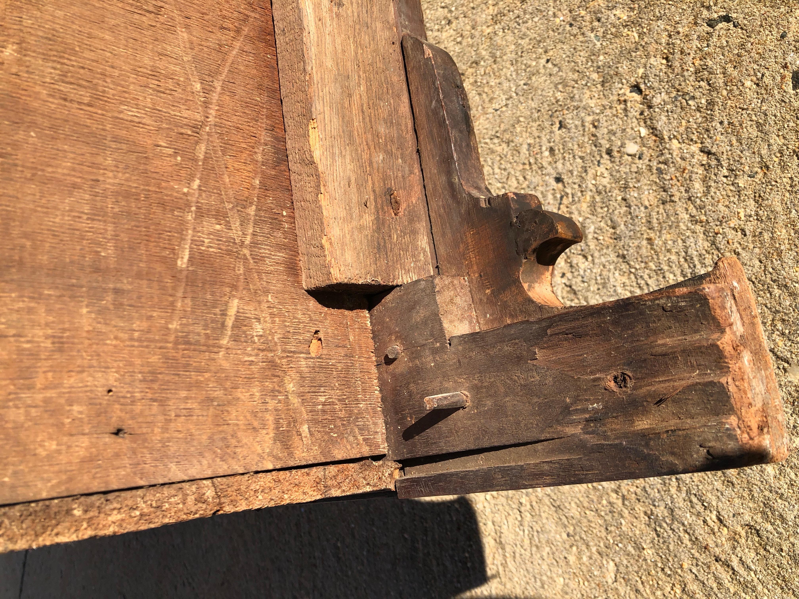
the carved wooden foot @ column 546, row 354 distance to camera = 13 inches
